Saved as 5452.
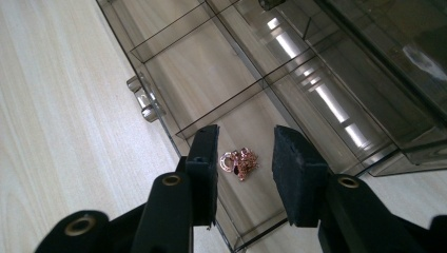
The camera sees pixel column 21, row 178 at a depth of 170 millimeters.
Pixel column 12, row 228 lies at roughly 162 millimeters from the camera.
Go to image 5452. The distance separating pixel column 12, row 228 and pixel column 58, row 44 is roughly 147 millimeters.
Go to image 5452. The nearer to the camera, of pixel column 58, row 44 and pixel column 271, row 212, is pixel column 271, row 212.
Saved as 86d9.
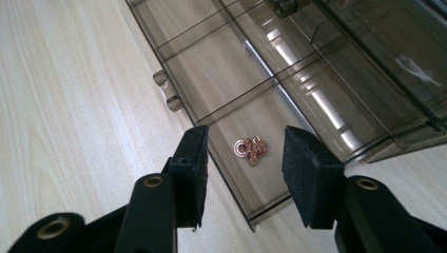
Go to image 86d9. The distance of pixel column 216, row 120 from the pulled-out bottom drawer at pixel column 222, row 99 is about 18 millimeters.
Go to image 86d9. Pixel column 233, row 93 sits 184 millimeters from the camera.
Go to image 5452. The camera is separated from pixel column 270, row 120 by 154 millimeters.
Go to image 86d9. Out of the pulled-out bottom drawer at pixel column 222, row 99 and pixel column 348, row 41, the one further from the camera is the pulled-out bottom drawer at pixel column 222, row 99.
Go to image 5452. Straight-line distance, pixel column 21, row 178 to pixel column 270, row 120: 188 millimeters.
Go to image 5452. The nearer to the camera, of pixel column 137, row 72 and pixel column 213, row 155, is pixel column 213, row 155.
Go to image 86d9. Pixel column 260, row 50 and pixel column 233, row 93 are 43 millimeters apart.
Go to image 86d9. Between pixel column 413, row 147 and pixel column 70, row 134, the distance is 237 millimeters.
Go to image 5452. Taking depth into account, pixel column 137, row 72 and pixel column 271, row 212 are 122 millimeters apart.
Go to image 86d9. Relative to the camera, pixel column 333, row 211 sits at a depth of 73 millimeters.
